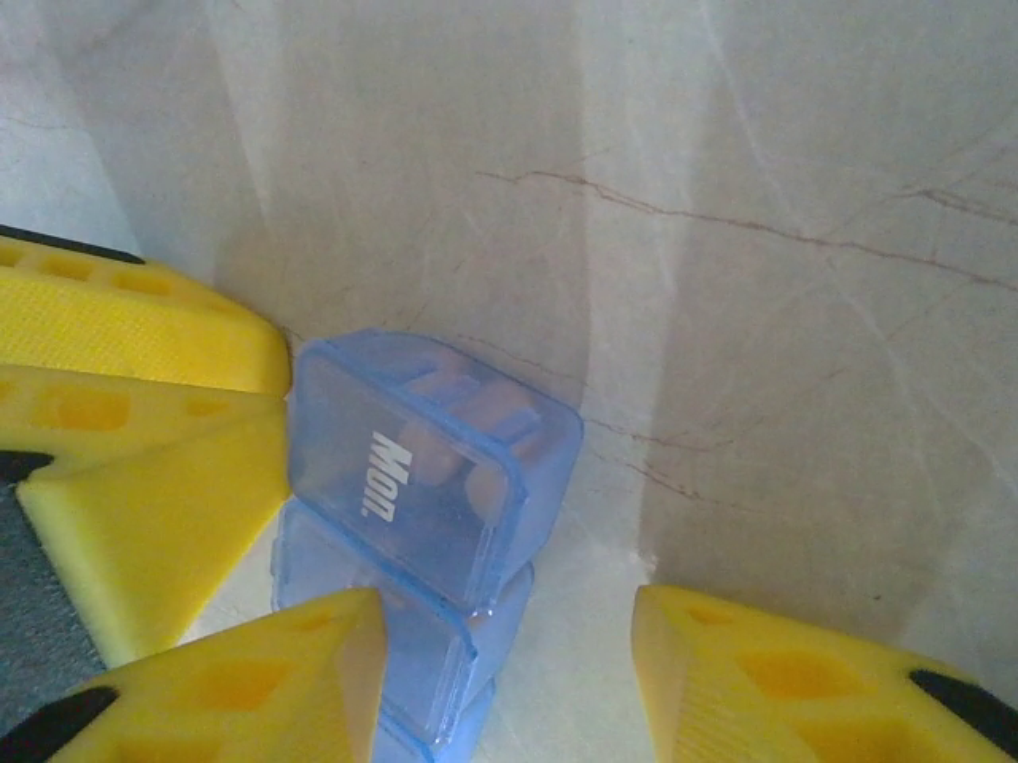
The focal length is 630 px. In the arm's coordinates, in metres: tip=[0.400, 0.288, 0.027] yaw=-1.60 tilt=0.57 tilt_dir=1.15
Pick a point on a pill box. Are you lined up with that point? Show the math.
Pill box: at (428, 477)
Spot straight below the gripper: (511, 619)
Error right in the image ≈ -0.007 m
Error up in the image ≈ 0.024 m
Image right, in the arm's axes = (cos(yaw), sin(yaw)) = (cos(-1.60), sin(-1.60)) = (-0.029, -1.000)
Image up, in the arm's axes = (-sin(yaw), cos(yaw)) = (1.000, -0.029)
Move = error right × image right + error up × image up = -0.007 × (-0.029, -1.000) + 0.024 × (1.000, -0.029) = (0.024, 0.006) m
Goal = tip + move = (0.400, 0.288) + (0.024, 0.006) = (0.424, 0.294) m
Distance to move = √(0.024² + 0.006²) = 0.025 m
Lined up (within 0.02 m)? 0.025 ≥ 0.02, so no
